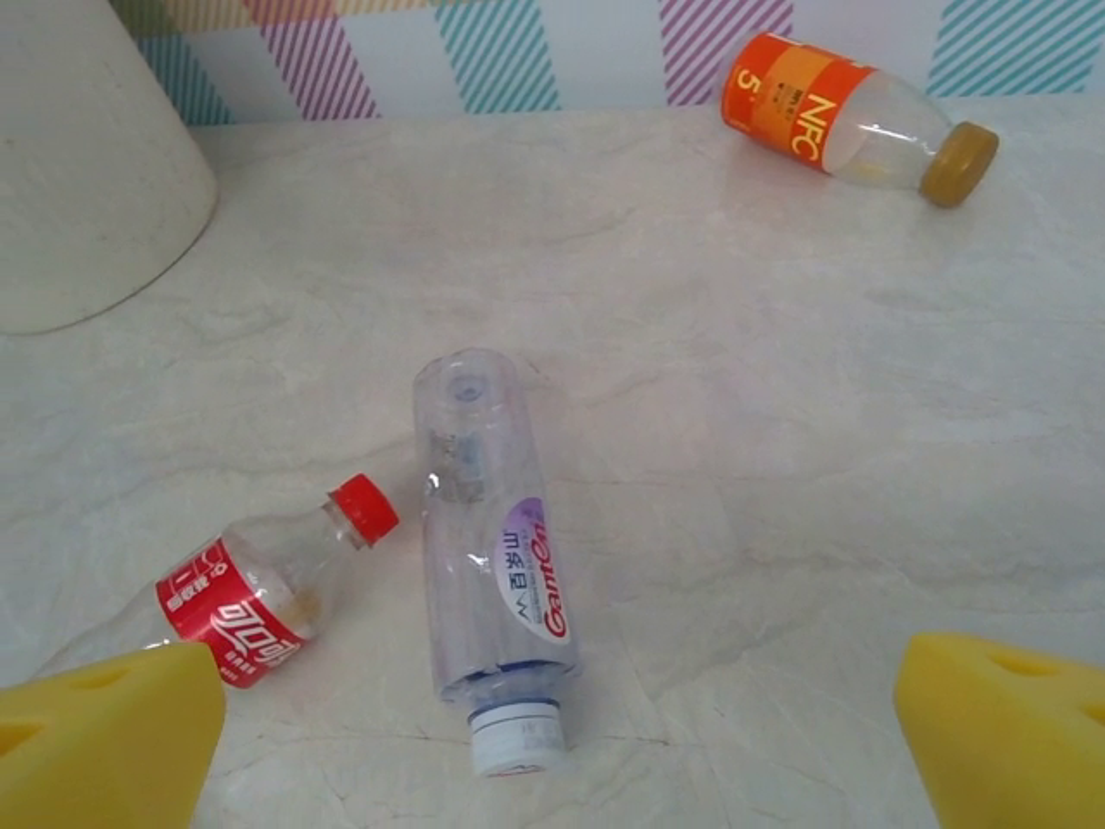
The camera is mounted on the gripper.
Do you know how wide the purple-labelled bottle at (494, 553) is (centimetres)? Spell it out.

Five centimetres.

